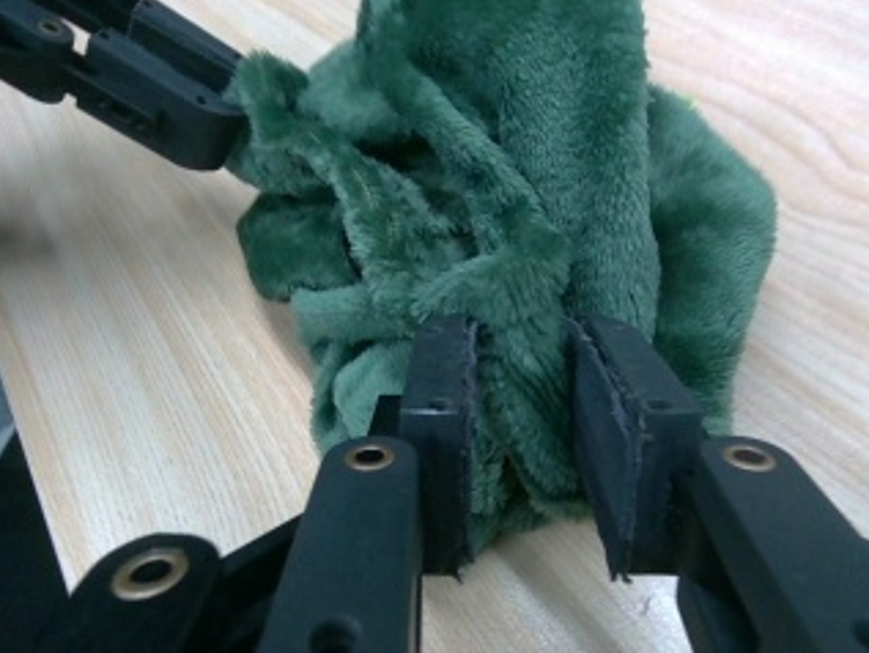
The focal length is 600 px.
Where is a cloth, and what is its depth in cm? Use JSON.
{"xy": [522, 393], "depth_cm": 9.9}
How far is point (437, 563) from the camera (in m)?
0.076
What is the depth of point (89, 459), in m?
0.180
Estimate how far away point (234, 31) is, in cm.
30.8
